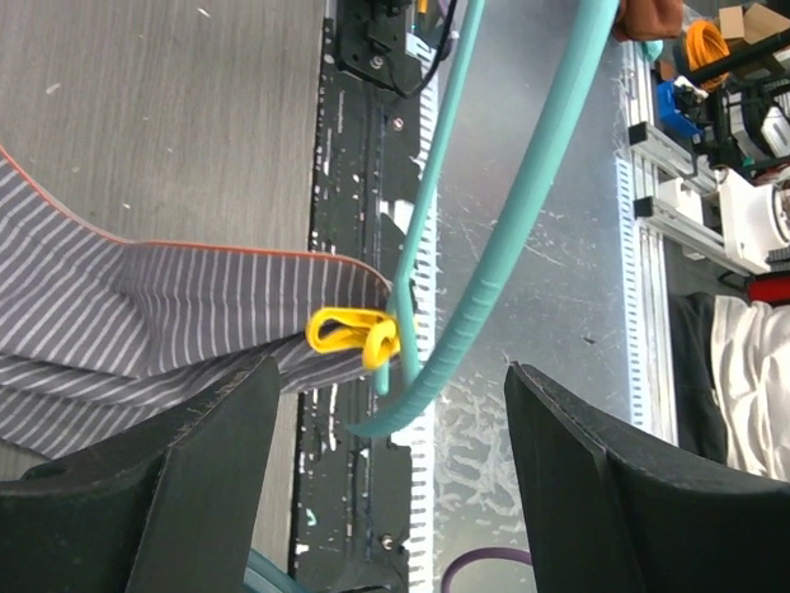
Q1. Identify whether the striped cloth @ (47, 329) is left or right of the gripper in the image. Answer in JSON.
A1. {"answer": "left"}

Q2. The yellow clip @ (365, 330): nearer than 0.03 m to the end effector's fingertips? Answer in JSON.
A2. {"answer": false}

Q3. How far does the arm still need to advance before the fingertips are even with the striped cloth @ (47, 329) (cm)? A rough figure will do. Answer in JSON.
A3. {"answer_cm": 9}

